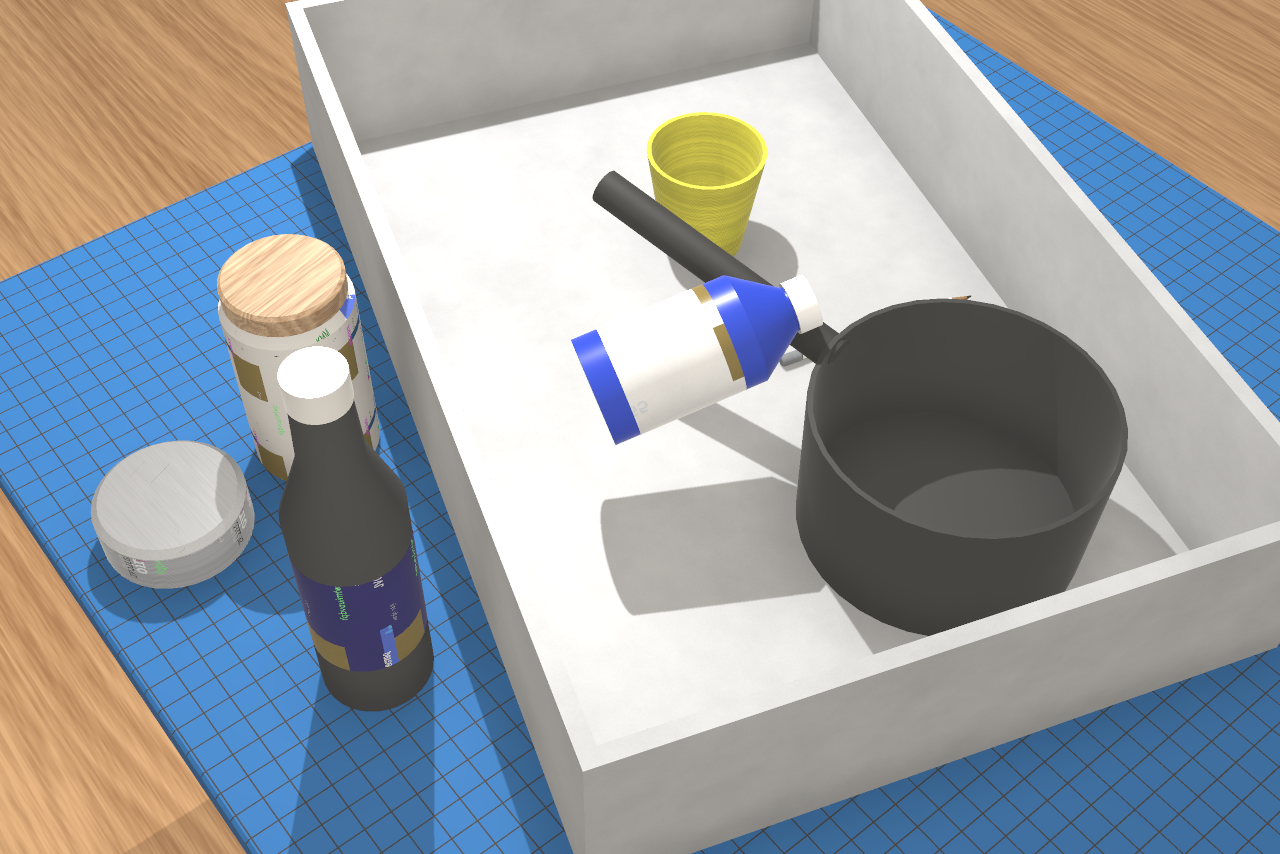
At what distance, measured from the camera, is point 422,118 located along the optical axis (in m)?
1.107

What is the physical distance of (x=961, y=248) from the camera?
103.5 cm

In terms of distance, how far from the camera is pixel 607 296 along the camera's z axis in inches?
39.39

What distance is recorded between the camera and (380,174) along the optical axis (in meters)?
1.078

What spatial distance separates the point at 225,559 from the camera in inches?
33.46

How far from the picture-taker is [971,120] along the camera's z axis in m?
0.979

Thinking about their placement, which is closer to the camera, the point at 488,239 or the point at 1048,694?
the point at 1048,694

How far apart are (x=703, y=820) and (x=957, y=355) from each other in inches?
12.80

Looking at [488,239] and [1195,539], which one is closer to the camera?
[1195,539]

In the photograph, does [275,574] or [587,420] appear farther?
[587,420]

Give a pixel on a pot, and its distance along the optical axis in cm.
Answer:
(934,445), 91.5 cm

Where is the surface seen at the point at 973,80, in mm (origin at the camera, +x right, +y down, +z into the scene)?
(211, -220, 965)

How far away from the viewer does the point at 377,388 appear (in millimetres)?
949

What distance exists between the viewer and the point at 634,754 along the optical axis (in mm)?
653

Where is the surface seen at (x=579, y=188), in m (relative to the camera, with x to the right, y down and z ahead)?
(-0.043, -0.168, 1.070)

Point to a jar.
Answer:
(282, 319)

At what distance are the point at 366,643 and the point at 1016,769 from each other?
33.7cm

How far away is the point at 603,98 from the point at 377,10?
189 mm

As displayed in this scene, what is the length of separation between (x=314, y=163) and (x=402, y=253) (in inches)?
4.76
